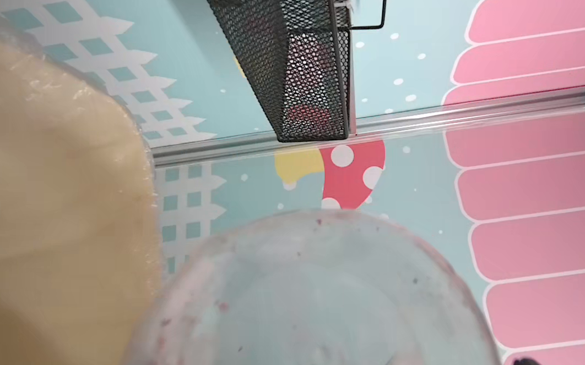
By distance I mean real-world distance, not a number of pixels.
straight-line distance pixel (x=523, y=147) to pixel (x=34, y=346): 78.5 cm
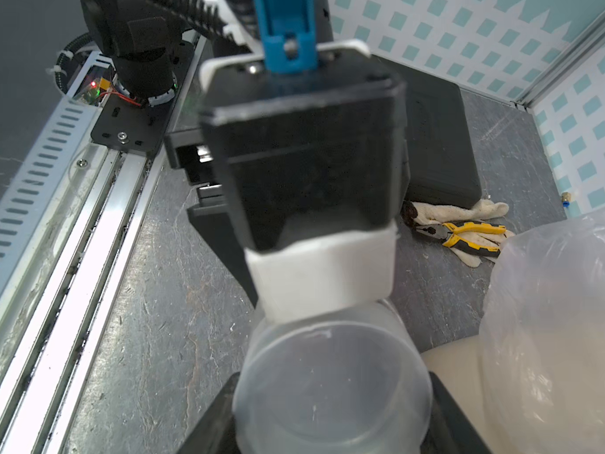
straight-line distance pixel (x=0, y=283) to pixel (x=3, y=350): 5.9 cm
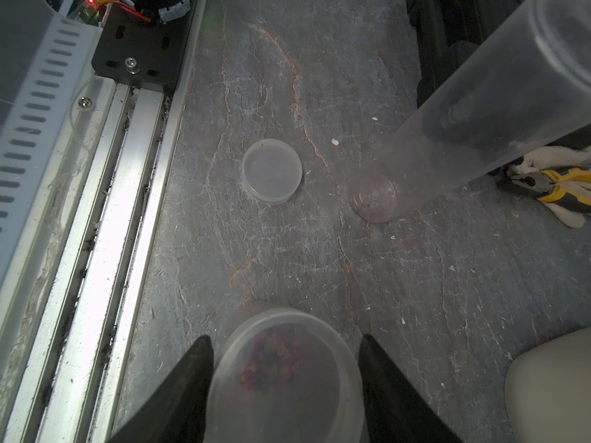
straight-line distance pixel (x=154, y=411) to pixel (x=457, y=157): 17.2 cm
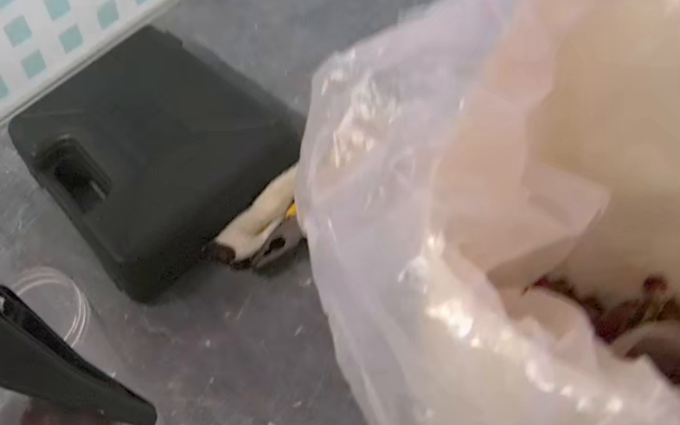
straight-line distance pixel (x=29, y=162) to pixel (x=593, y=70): 43.9 cm
